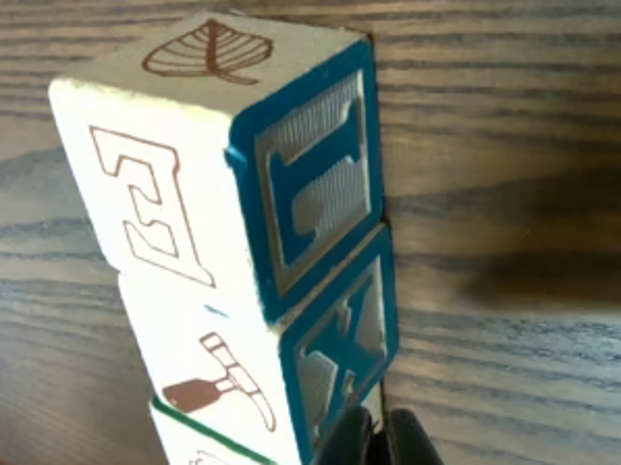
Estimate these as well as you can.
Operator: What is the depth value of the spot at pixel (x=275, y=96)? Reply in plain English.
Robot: It's about 7.9 cm away.
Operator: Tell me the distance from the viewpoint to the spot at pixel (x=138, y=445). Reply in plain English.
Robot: The camera is 22.5 cm from the spot at pixel (x=138, y=445).
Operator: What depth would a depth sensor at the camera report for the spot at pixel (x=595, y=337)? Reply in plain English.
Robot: 9.6 cm.
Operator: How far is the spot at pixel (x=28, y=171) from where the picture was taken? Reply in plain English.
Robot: Approximately 17.0 cm.
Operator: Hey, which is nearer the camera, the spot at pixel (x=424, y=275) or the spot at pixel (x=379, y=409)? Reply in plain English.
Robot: Pretty sure it's the spot at pixel (x=424, y=275).
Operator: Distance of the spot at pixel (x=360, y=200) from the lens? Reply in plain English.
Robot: About 10.0 cm.
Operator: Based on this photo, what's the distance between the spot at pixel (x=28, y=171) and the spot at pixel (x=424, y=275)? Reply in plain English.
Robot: Looks like 10.8 cm.
